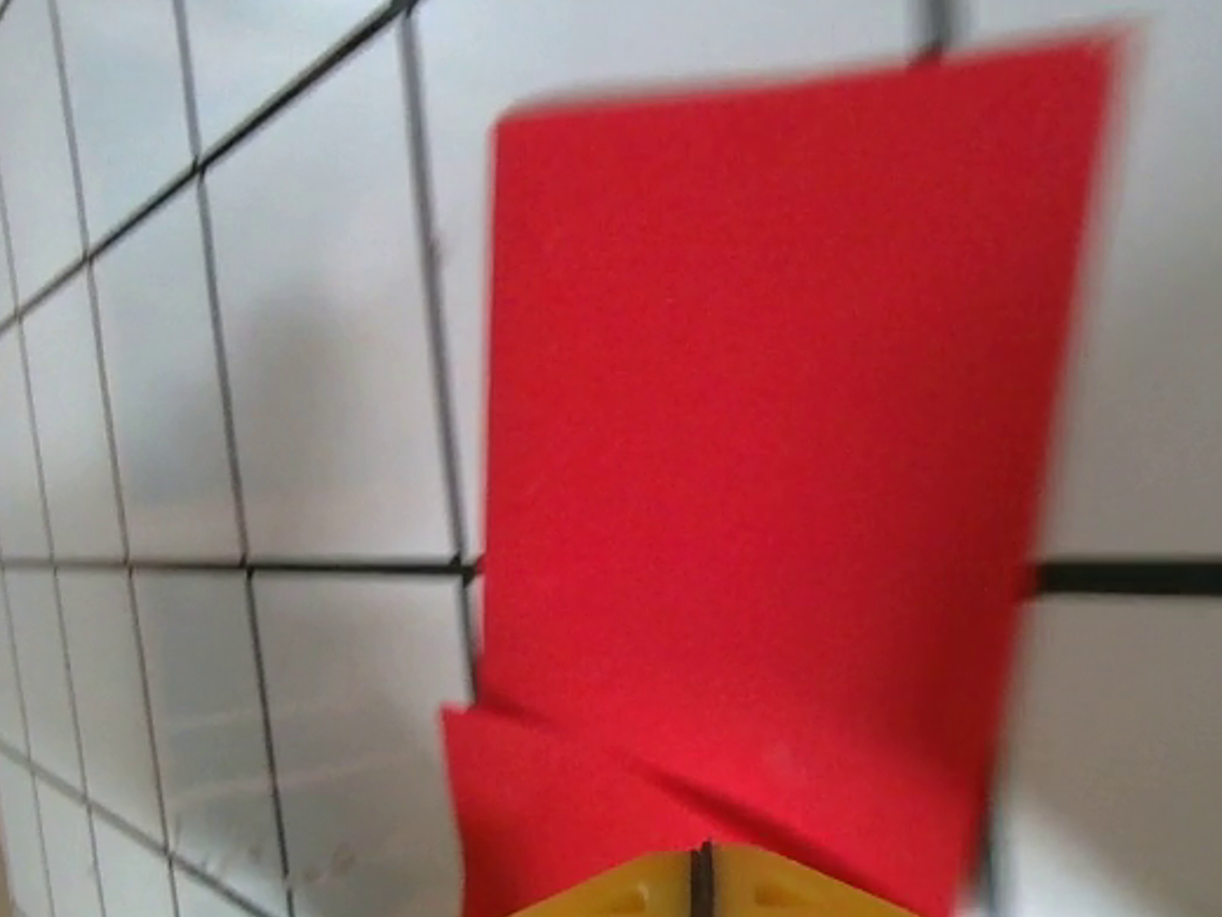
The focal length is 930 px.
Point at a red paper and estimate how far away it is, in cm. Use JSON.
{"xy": [781, 304], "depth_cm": 11.5}
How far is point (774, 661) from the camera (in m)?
0.123
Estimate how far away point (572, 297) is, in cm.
14.1
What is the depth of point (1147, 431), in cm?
8.8
